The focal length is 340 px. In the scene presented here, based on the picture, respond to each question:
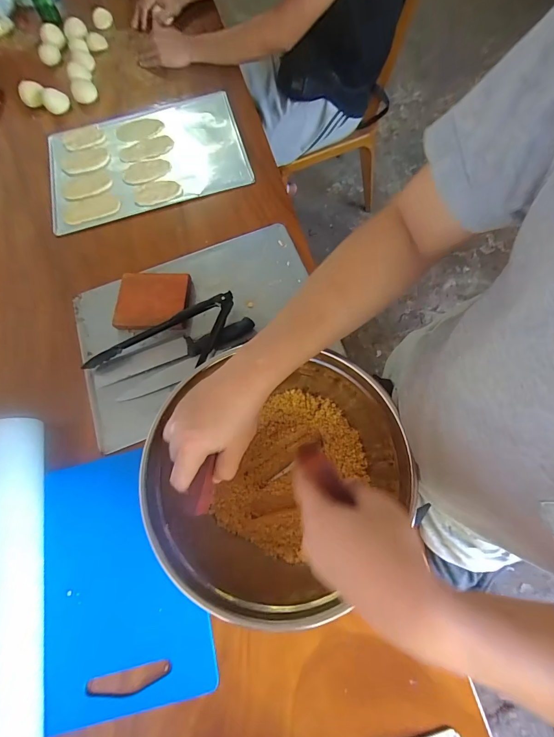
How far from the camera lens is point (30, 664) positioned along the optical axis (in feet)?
1.511

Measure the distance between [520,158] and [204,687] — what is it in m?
0.657

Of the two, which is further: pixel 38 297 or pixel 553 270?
pixel 38 297

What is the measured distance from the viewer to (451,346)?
33.4 centimetres

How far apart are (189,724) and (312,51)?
146.7 centimetres

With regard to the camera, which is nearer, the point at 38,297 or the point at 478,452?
the point at 478,452

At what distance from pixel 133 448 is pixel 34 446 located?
0.149 metres

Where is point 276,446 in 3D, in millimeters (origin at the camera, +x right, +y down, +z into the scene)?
(0, 121, 533)

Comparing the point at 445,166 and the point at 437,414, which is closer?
the point at 445,166

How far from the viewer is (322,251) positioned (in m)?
1.581

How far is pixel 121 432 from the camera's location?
582 mm

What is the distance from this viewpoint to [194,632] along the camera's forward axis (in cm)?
48.3

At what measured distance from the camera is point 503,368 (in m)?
0.261

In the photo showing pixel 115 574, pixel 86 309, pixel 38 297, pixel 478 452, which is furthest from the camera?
pixel 38 297

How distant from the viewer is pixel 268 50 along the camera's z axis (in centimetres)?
92.7

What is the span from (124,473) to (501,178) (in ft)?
2.019

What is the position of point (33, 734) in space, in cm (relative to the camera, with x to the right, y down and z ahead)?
(-30.3, 45.7, 42.8)

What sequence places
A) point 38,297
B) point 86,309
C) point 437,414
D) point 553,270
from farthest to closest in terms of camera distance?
point 38,297, point 86,309, point 437,414, point 553,270

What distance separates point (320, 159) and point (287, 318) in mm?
1237

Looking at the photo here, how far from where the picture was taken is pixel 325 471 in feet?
0.949

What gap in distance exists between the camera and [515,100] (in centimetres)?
21.3

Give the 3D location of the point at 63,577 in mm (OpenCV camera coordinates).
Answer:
(-319, 313, 511)

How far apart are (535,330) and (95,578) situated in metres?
0.630
